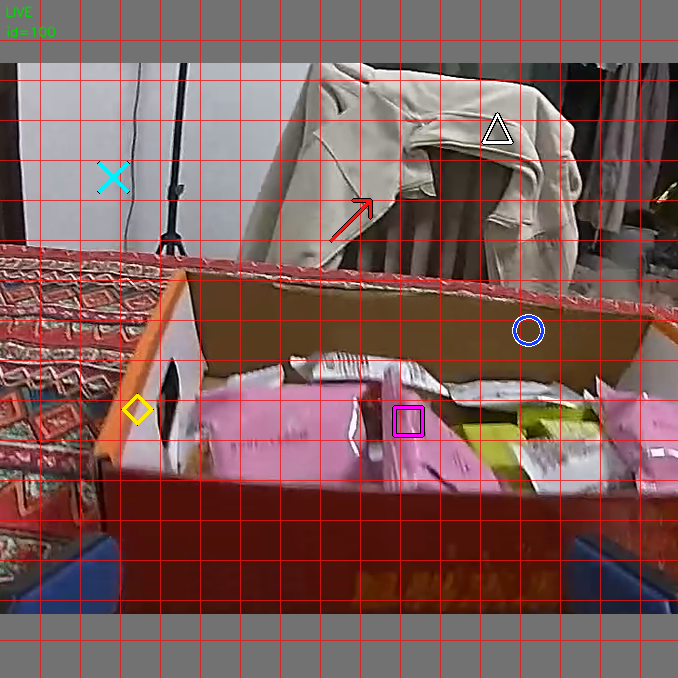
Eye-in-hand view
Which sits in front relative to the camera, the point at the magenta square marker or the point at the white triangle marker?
The point at the magenta square marker

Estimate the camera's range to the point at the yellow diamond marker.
26.6 cm

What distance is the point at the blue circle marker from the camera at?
45.1 cm

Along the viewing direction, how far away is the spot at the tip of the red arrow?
118.5 cm

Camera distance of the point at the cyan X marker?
168.6 cm

